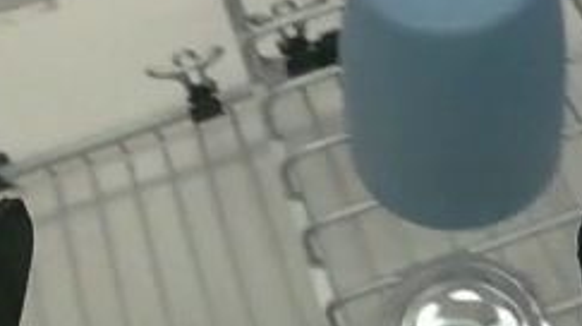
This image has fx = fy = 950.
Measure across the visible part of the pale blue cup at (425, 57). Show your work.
Actual span ~ 6.6 cm
Edge pixels: (341, 57), (564, 57)
Span in pixels = 564 - 341 = 223 px
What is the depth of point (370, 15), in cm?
25.7
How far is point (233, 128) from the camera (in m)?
0.65
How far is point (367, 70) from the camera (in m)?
0.28
